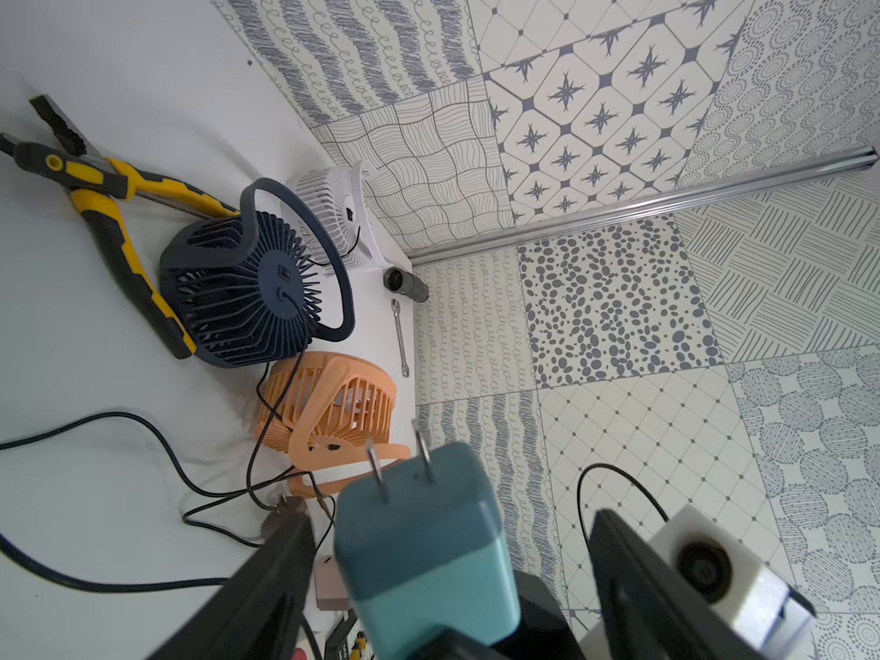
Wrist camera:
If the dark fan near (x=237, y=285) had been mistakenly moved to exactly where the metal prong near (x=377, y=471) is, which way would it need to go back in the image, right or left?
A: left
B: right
A: left

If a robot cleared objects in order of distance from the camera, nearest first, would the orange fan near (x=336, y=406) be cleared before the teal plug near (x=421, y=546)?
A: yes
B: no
B: no

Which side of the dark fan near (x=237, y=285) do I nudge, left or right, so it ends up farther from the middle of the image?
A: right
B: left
A: right

